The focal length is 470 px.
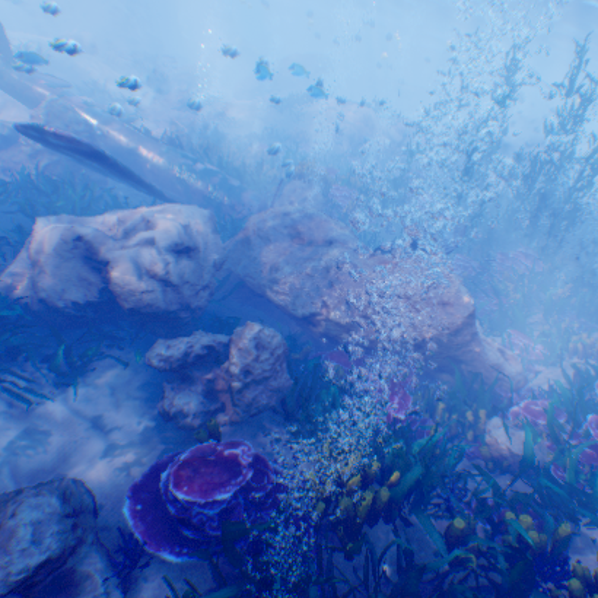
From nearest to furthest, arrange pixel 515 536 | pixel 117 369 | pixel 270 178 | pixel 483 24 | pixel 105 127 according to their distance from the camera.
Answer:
pixel 515 536 → pixel 117 369 → pixel 105 127 → pixel 270 178 → pixel 483 24

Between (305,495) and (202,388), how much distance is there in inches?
93.8

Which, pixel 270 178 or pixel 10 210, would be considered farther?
pixel 270 178

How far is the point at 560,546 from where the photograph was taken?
525 centimetres

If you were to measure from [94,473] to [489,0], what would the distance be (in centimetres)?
3862

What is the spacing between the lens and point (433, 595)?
4.74 meters

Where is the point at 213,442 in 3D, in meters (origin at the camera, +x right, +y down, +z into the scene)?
(-1.04, 1.82, 6.26)

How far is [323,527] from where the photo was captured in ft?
19.5

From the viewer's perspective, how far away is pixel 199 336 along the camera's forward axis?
7.87 meters

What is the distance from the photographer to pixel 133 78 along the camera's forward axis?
10.2 m

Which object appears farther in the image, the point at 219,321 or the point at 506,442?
the point at 219,321

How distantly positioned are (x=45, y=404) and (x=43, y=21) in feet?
108

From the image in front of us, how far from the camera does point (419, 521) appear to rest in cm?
574

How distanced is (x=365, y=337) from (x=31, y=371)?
5594mm

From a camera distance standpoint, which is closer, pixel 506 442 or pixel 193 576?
pixel 193 576

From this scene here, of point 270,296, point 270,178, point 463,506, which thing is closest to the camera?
point 463,506

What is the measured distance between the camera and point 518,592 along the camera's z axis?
4.65 m

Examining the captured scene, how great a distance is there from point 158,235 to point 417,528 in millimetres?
5986

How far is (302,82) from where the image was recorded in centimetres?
4030

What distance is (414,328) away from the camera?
8.61 meters

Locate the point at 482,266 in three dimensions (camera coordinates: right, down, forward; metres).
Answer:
(5.99, -1.08, 14.47)

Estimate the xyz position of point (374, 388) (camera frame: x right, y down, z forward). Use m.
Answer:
(1.24, 1.42, 7.42)

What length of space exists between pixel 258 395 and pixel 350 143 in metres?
23.1
